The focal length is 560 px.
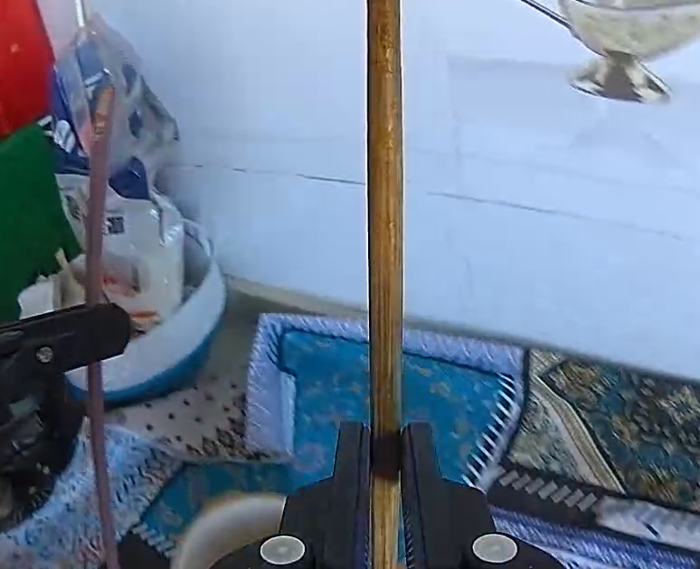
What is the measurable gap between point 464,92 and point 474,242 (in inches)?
4.29

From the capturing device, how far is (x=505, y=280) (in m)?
0.38

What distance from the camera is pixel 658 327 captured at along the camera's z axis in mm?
330

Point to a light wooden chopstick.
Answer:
(383, 175)

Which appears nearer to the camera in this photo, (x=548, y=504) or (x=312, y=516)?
(x=312, y=516)

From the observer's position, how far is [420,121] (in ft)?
1.11

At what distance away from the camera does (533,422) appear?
0.41 metres

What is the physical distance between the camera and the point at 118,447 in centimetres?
45.7

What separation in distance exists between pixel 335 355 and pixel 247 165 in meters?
0.18

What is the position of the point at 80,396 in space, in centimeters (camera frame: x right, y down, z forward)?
(-23.9, 9.7, 44.7)

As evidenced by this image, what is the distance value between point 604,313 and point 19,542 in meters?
0.52

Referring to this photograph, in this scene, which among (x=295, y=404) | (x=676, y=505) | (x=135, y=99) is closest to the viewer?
(x=676, y=505)

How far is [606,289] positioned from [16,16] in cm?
58.3

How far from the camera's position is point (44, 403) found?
16.88 inches

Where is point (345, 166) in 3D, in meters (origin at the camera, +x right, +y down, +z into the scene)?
(-0.004, -0.085, 0.396)

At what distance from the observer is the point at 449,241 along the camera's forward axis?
38.8 centimetres

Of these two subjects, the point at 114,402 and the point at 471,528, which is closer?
the point at 471,528

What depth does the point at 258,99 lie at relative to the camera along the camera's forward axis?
39.8 centimetres
